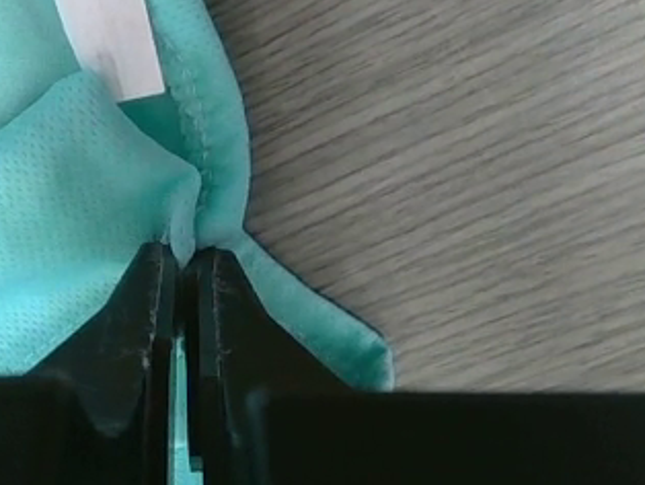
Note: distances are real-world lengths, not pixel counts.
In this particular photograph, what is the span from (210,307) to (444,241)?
54 mm

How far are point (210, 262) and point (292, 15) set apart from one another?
0.044 m

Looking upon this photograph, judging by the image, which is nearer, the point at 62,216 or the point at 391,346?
the point at 62,216

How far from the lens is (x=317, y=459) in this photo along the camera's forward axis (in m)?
0.038

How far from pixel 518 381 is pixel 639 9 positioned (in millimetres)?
72

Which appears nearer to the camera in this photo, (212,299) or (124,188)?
(212,299)

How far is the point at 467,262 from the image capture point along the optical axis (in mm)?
153

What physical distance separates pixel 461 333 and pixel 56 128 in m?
0.084

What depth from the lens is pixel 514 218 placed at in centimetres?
14.9

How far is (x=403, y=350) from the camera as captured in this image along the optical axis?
0.162 meters

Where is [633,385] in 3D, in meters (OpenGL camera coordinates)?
(0.058, -0.026, -0.163)

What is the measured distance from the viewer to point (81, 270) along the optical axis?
14.5 centimetres

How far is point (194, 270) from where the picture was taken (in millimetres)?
136

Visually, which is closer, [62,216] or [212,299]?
[212,299]

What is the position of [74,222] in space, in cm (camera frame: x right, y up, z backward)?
(-4.4, 0.3, -14.0)

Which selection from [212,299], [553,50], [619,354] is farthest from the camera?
[619,354]

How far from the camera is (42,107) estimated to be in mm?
133

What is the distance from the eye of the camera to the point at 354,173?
146mm

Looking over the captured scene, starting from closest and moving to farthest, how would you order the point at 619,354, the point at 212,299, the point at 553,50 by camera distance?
the point at 212,299, the point at 553,50, the point at 619,354

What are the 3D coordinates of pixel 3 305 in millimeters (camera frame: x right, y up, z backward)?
(-61, -12, -148)

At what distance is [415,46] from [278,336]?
0.198 feet

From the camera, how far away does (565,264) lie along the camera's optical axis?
15.3cm
